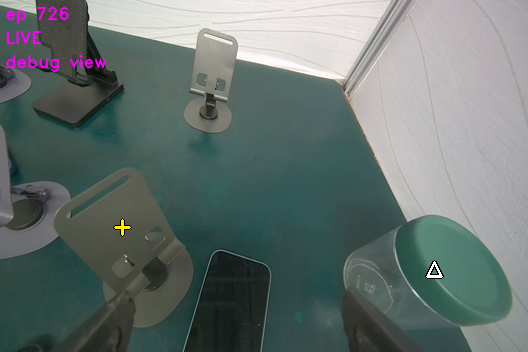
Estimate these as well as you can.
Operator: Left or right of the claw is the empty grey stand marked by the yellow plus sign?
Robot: left
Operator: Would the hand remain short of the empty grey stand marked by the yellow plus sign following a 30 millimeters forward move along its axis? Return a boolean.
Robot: true
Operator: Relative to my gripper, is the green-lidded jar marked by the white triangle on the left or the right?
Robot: My answer: right.
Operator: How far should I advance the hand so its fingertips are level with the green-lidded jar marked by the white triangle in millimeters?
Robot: I'd say 56 millimeters.
